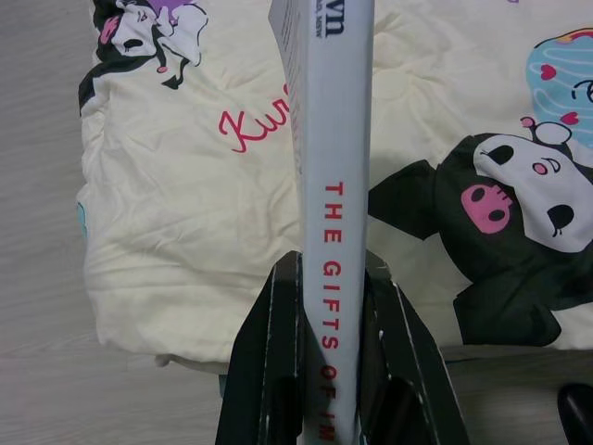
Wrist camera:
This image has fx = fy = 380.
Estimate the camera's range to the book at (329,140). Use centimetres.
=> ~7.0 cm
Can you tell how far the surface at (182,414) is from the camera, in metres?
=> ~0.706 m
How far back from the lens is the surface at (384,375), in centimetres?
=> ~6.5 cm
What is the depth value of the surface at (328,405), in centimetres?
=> ~7.8 cm
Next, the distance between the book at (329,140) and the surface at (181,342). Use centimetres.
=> ~30.7 cm
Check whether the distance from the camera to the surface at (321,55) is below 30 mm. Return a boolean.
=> false
